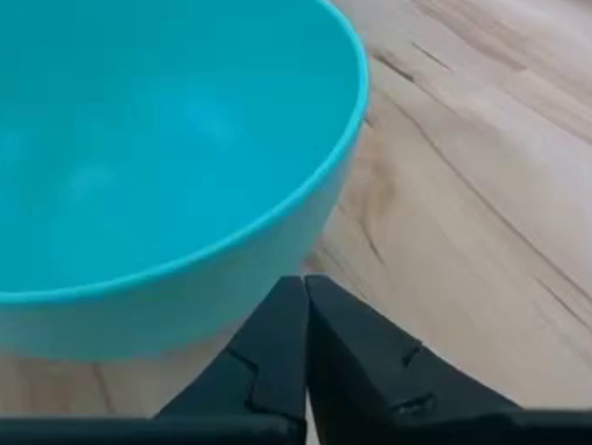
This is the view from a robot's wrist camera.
(1) In terms of depth, which comes first from the camera: the surface at x=397, y=64 or the surface at x=95, y=233?
Solution: The surface at x=95, y=233.
(2) Give the depth of the surface at x=573, y=83 relative to the camera. No need to be exact. Spell it out.
Solution: Twenty-seven centimetres.
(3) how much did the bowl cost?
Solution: can't tell from the photo
(4) Judging from the image, how far is the cyan bowl located at x=86, y=143 from the surface at x=288, y=23? No need to be exact. Spell it out.
Solution: Nine centimetres.
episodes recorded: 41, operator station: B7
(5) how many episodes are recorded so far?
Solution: 41 episodes
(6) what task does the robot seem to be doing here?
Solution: possibly reaching for the bowl
(7) Along the viewing direction, how far away is the cyan bowl located at x=86, y=143? No need to be exact. Spell it out.
Solution: Twenty-one centimetres.
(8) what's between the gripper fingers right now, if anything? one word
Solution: nothing
